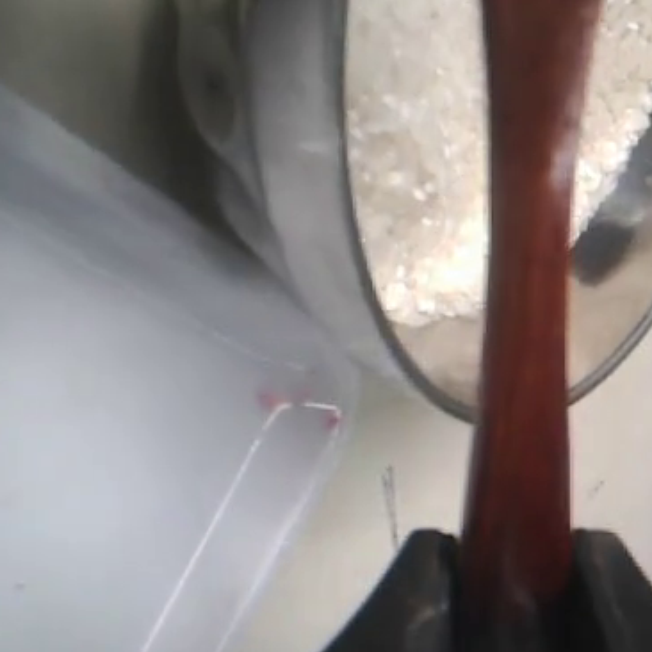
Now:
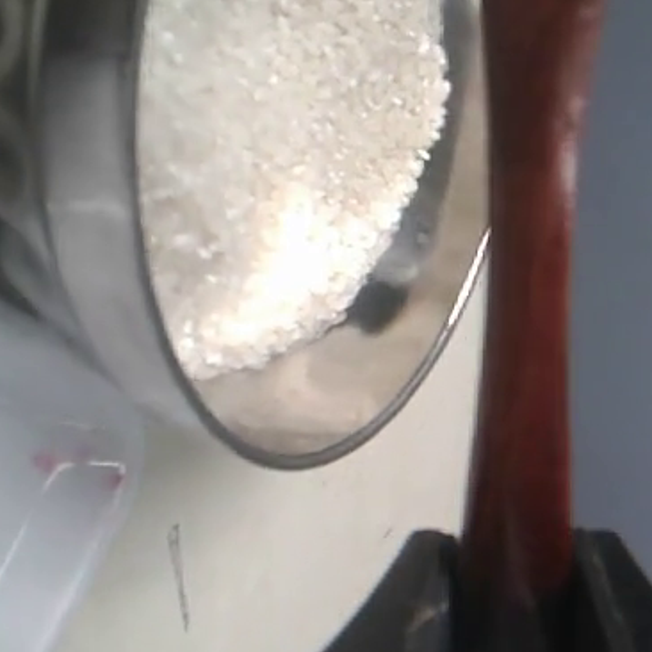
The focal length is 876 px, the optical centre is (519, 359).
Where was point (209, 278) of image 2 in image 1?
[423, 221]
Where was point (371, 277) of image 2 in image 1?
[593, 221]
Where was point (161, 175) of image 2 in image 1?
[375, 107]
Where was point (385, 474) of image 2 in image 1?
[595, 429]
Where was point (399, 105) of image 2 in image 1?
[636, 31]
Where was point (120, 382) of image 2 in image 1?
[329, 330]
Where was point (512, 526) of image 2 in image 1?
moved
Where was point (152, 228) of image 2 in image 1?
[365, 166]
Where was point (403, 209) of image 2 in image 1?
[631, 148]
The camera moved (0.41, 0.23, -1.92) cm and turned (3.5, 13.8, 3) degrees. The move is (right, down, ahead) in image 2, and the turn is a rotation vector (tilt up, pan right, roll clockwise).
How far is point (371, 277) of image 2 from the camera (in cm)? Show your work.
Same point in image 1: (593, 221)
Lens distortion: small
With the camera's turn undone = (593, 221) rotated by (-3.5, -13.8, -3) degrees = (375, 276)
Parallax in x = 375 − 371 = 4 px, too small to triangulate
Depth by eye ≈ 22.7 cm
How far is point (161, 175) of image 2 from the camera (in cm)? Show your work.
Same point in image 1: (375, 107)
Lens distortion: small
With the camera's turn undone = (375, 107) rotated by (-3.5, -13.8, -3) degrees = (136, 162)
Parallax in x = 136 − 161 = -25 px
Pixels from centre = 136 − 519 = -383 px
Depth = (focal length × move right − pixels from centre × move ahead) / parallax = (876 × 0.41 − (-383) × (-1.92)) / (-25) = (359.16 − 735.36) / (-25) = -376.2 / (-25) = 15.0 cm
